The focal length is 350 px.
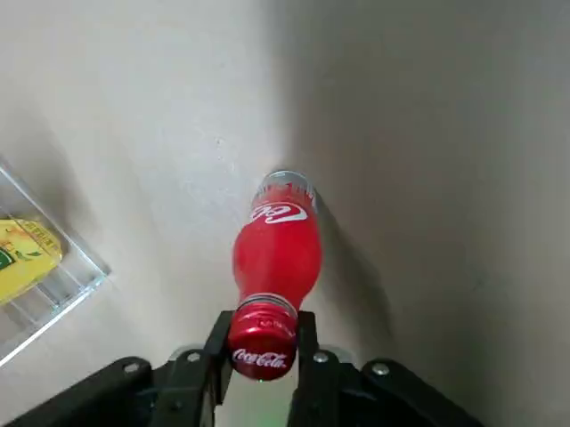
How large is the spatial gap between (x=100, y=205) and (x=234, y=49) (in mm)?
185

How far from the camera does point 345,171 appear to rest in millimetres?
289

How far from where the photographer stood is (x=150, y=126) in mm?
287

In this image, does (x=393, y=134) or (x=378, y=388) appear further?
(x=393, y=134)

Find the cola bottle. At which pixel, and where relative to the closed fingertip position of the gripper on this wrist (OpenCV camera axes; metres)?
[275,258], offset (0.003, -0.032, 0.006)

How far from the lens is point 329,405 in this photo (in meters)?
0.080

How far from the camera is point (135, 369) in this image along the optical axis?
10.2 cm

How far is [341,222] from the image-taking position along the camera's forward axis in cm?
30.6

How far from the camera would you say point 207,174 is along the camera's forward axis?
0.299 metres

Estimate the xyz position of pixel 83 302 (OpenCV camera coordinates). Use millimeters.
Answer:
(-214, 88, 361)

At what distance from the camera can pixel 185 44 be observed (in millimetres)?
261

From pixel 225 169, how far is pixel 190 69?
8.2cm

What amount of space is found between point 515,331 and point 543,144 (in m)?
0.182

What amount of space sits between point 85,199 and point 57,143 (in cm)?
5.3

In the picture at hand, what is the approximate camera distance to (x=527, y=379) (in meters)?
0.355

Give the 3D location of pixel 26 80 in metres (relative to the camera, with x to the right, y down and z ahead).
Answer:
(-0.213, -0.113, 0.280)

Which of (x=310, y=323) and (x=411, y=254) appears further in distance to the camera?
(x=411, y=254)

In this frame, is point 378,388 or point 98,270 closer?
point 378,388
